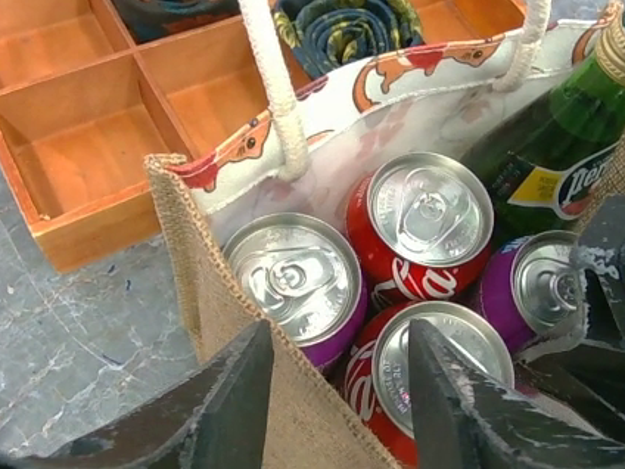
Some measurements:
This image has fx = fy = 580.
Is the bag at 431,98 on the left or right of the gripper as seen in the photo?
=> right
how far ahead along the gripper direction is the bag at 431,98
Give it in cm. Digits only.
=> 13.5
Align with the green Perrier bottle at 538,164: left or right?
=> right
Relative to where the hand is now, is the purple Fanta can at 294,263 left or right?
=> left
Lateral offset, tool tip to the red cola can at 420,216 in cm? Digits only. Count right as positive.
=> +3.3
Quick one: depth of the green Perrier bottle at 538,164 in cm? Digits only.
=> 24.1
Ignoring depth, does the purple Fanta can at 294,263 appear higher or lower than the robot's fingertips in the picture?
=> higher
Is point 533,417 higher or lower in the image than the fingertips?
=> lower
